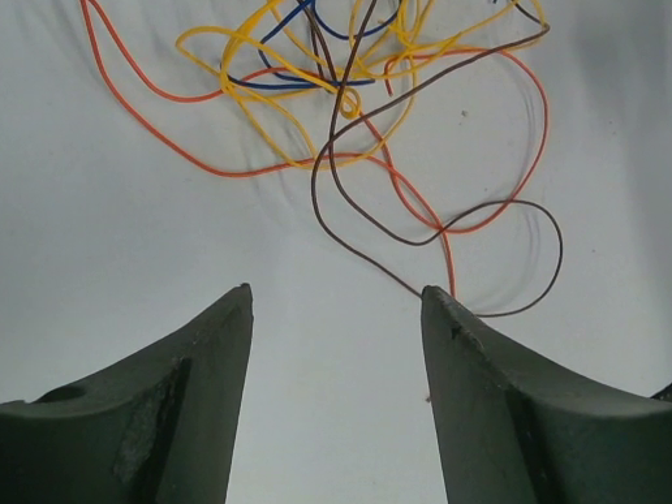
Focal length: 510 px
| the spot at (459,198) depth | 29.5 cm |
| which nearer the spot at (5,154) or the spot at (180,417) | the spot at (180,417) |
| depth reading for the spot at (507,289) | 32.1 cm |
